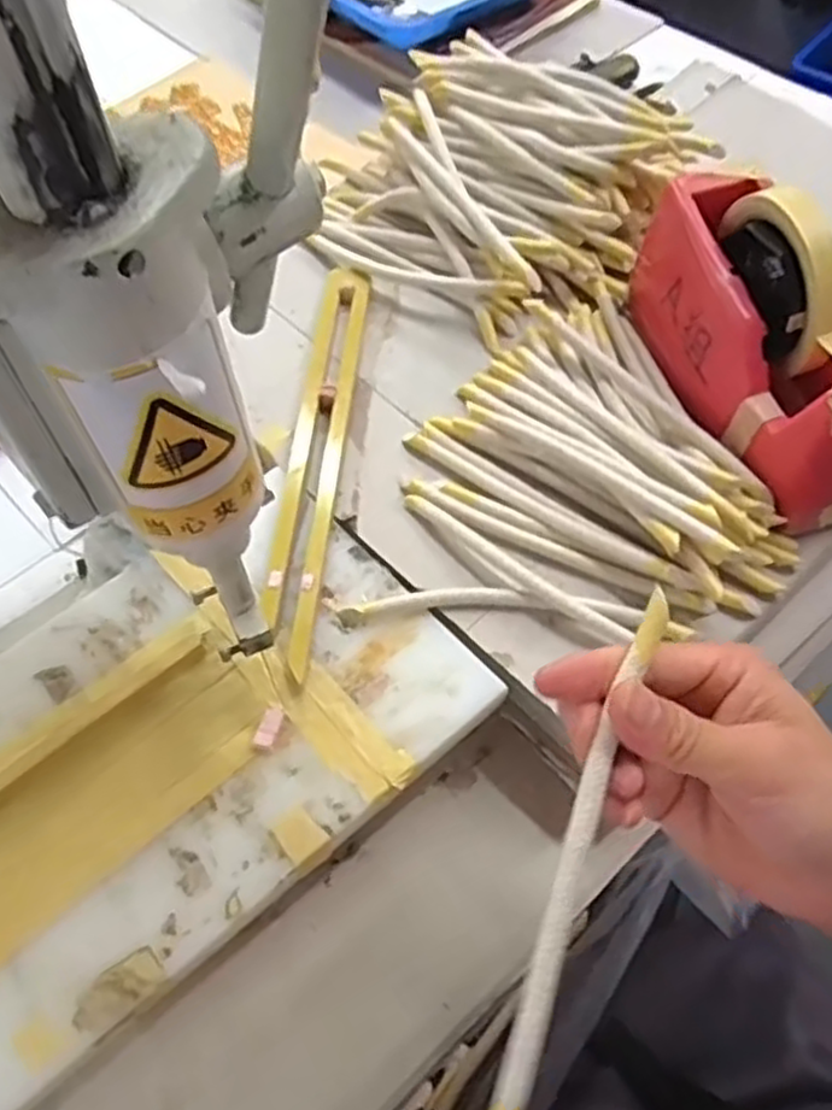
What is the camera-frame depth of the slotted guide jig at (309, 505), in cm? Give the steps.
Edge pixels: (351, 271), (285, 672)
Actual size across the view ≈ 25.1 cm
Size in pixels = √((351 − 285)² + (672 − 271)²) = 406 px
Focal length ≈ 840 px
Distance from the camera = focal length × actual size / size in pixels = 840 × 25.1 / 406 = 51.9 cm
